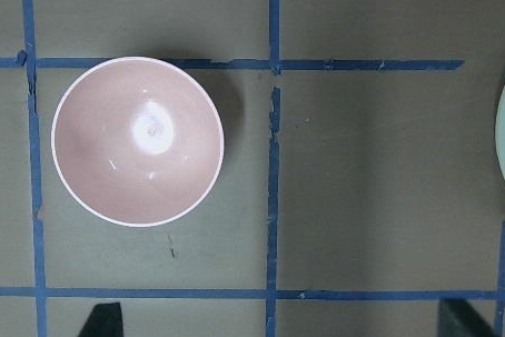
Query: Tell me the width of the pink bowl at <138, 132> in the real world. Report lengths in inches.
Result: Somewhere near 6.0 in.
